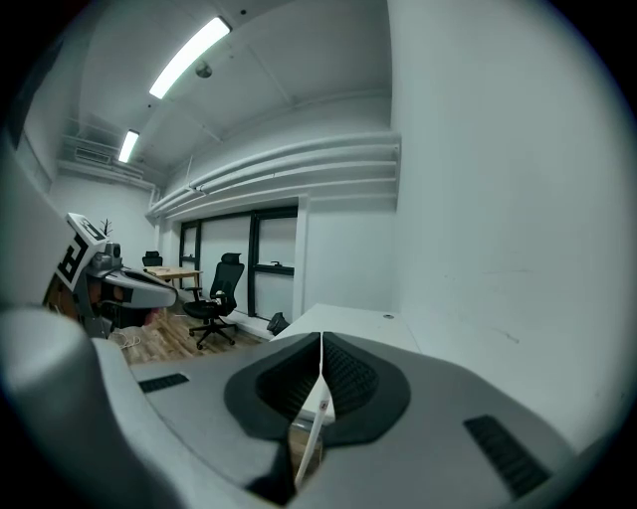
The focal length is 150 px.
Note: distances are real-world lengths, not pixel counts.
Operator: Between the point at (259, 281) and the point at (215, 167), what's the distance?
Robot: approx. 2.14m
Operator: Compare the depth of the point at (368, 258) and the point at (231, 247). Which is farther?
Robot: the point at (231, 247)
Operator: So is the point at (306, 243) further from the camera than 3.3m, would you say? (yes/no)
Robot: no
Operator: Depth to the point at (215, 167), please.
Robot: approx. 2.06m
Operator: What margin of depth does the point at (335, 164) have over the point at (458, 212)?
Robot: approx. 1.10m
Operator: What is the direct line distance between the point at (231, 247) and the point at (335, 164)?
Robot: approx. 2.17m
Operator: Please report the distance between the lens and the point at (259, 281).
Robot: approx. 2.27m
